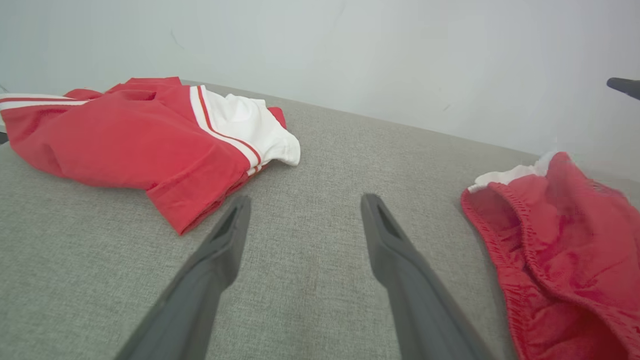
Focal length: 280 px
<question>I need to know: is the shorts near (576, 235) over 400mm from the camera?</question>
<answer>no</answer>
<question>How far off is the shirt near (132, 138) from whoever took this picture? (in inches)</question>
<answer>7.5in</answer>
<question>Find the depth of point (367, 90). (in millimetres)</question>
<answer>582mm</answer>
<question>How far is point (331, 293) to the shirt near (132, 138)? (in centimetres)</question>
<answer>17.8cm</answer>
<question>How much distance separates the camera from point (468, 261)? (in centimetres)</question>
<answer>21.9cm</answer>
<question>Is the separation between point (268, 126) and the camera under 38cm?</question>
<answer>yes</answer>
